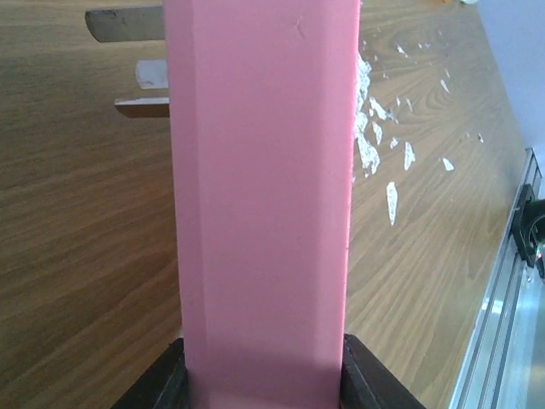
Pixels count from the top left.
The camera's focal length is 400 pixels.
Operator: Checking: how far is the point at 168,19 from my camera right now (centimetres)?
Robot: about 6.4cm
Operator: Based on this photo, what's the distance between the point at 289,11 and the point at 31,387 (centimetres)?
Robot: about 11.4cm
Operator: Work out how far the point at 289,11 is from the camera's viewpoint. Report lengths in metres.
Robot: about 0.063m
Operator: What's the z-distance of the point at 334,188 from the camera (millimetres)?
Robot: about 68mm
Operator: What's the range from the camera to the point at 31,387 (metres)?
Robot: about 0.104m
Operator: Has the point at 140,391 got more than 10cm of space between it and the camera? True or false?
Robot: false
